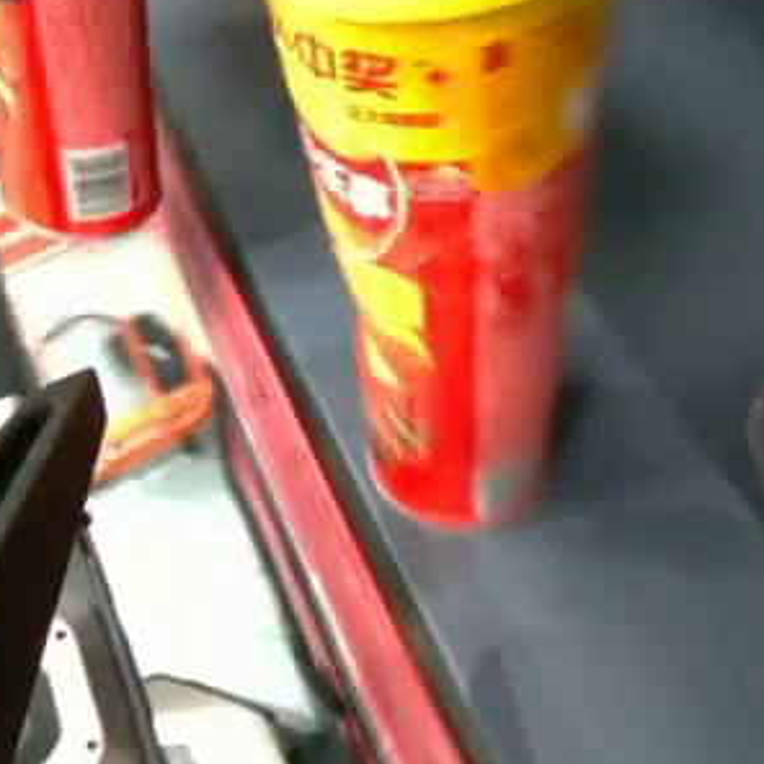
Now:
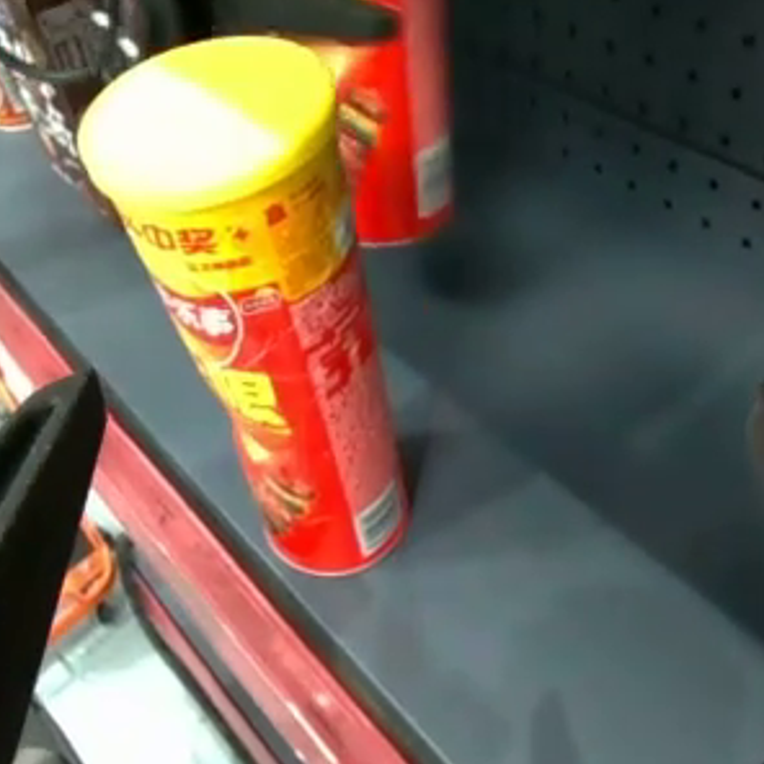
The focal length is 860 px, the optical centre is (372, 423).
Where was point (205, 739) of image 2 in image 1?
[258, 592]
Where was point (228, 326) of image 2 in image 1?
[385, 209]
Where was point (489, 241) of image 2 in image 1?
[721, 161]
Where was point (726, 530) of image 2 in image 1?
out of view
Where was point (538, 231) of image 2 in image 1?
out of view
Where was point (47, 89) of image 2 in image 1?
out of view
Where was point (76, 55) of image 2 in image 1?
out of view
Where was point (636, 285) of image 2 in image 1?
out of view
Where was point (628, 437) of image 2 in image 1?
out of view
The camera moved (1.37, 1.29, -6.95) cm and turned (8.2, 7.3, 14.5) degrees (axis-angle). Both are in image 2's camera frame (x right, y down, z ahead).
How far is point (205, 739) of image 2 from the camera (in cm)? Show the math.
Same point in image 1: (258, 592)
Lens distortion: small
Corrected for the turn = (258, 592) rotated by (-8.2, -7.3, -14.5) degrees = (203, 768)
Parallax in y = 768 - 739 = 29 px
Pixels from centre = 768 - 423 = 345 px
Depth = (focal length × move down - pixels from centre × move ahead) / parallax = (860 × 1.29 - 345 × (-6.95)) / 29 = (1109.4 - (-2397.75)) / 29 = 3507.15 / 29 = 120.9 cm
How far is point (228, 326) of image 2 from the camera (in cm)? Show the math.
Same point in image 1: (385, 209)
Lens distortion: small
Corrected for the turn = (385, 209) rotated by (-8.2, -7.3, -14.5) degrees = (239, 351)
Parallax in y = 351 - 326 = 25 px
Pixels from centre = 351 - 423 = -72 px
Depth = (focal length × move down - pixels from centre × move ahead) / parallax = (860 × 1.29 - (-72) × (-6.95)) / 25 = (1109.4 - 500.4) / 25 = 609 / 25 = 24.4 cm
